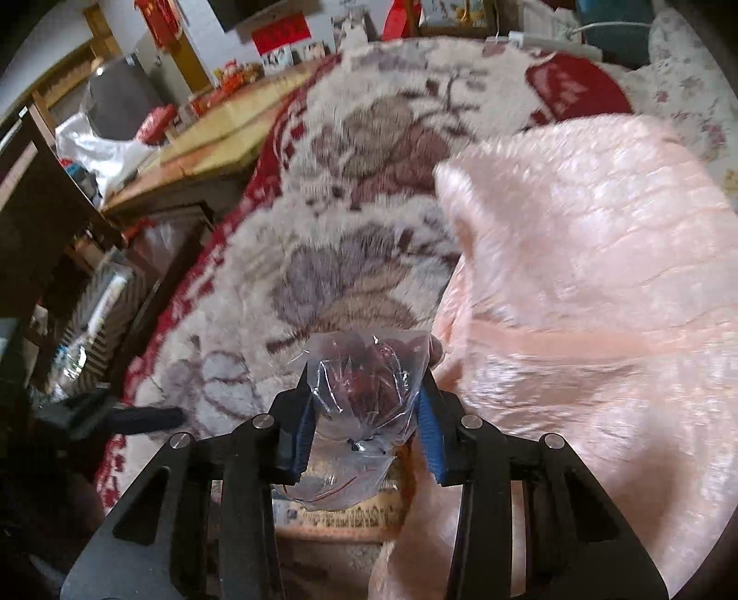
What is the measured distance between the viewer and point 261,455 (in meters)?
0.063

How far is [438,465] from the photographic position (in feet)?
0.218

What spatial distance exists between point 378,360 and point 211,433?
0.163 metres

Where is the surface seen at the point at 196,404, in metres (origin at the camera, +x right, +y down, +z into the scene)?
(-0.139, 0.084, 0.193)

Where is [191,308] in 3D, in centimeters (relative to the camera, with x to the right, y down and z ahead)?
(-18.4, 0.6, 25.9)

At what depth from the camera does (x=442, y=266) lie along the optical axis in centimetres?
21.8

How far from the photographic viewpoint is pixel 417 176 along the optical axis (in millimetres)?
272

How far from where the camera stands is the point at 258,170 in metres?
0.380

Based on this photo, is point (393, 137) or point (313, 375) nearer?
point (313, 375)

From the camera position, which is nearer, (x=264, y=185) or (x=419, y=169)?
(x=419, y=169)

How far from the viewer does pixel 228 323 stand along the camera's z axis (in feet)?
0.758

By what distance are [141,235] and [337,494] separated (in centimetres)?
59.7

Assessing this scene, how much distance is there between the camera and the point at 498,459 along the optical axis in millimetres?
60

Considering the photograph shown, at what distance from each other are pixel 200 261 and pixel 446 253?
28.8 centimetres

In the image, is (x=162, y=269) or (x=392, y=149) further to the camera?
(x=162, y=269)

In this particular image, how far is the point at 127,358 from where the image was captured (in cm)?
25.6

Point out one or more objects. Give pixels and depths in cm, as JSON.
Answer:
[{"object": "printed packet", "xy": [342, 517], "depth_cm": 11.7}]

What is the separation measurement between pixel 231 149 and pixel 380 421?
57.7cm
